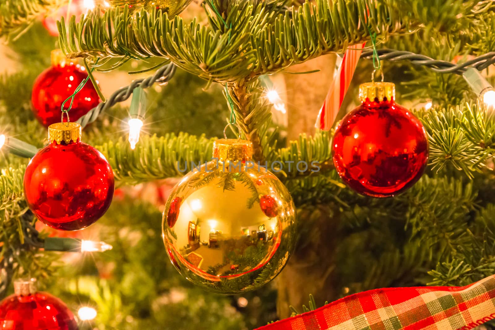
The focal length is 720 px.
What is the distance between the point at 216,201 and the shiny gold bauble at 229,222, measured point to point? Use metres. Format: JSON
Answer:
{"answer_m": 0.011}
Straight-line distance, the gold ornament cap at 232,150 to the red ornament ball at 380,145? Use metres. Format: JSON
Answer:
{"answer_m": 0.067}
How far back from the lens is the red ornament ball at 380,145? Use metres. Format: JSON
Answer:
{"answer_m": 0.327}
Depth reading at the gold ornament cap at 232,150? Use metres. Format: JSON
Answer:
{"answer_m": 0.330}
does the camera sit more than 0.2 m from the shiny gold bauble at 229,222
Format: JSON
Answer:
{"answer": true}
